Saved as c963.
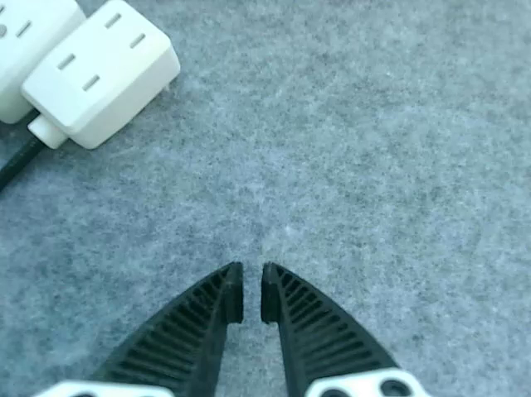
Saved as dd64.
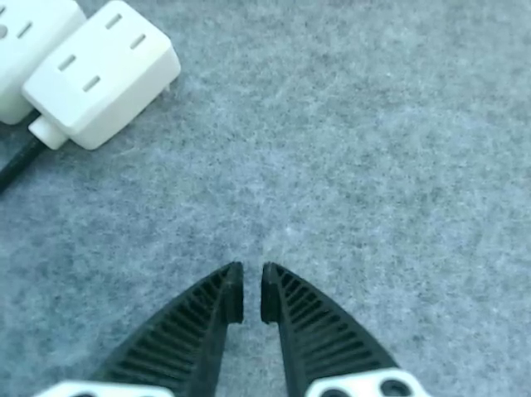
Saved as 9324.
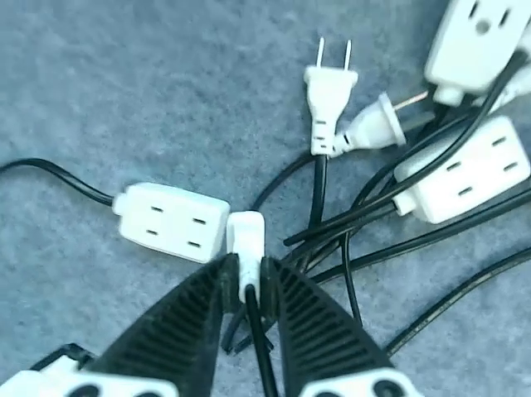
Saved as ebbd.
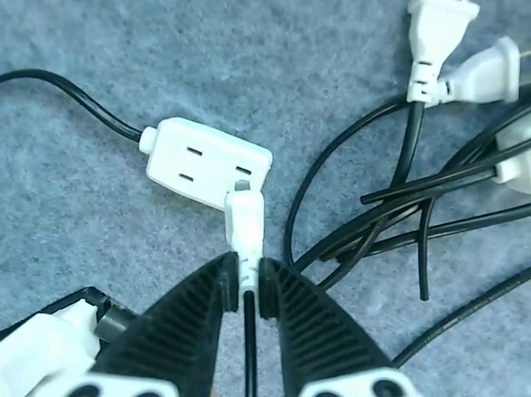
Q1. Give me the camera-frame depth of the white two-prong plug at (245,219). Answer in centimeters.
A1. Around 13.1 centimetres

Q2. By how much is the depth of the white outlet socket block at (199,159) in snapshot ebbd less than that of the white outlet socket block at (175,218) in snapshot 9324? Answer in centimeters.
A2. 3.6 centimetres

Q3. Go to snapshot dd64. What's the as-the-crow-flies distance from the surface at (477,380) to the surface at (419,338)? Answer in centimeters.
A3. Around 2.3 centimetres

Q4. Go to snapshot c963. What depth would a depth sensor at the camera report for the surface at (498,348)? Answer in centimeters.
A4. Around 13.2 centimetres

